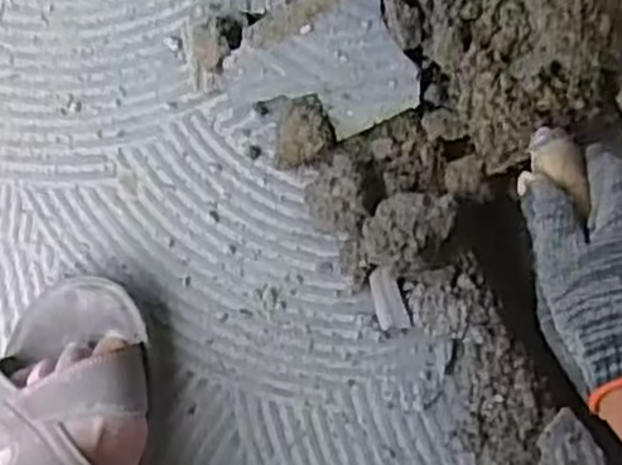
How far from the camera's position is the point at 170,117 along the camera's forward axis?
58.2 centimetres

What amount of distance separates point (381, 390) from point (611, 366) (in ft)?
0.56

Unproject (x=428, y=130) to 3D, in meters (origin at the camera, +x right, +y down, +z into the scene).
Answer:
(0.071, -0.061, 0.548)

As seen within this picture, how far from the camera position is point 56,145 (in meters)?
0.59

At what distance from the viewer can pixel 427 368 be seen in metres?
0.55

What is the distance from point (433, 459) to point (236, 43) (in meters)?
0.28

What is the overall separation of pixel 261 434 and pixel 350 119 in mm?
203

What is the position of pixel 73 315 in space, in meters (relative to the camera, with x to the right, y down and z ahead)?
(-0.148, 0.052, 0.562)

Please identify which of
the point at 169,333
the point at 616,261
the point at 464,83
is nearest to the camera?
the point at 616,261

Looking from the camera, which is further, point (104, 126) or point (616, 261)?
point (104, 126)

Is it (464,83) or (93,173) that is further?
(93,173)

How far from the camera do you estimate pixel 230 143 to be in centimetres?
57.7

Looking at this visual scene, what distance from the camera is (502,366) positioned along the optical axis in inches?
21.27

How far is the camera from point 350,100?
545mm

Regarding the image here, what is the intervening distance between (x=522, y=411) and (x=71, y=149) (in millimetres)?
330

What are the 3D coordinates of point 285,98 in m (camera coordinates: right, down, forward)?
(-0.016, -0.082, 0.563)

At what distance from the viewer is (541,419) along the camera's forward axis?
534mm

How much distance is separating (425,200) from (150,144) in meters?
0.18

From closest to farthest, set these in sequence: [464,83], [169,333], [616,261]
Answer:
[616,261]
[464,83]
[169,333]

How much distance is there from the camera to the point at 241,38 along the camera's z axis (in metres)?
0.55

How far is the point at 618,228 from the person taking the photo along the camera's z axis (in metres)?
0.43

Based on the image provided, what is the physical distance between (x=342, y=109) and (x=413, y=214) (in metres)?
0.08
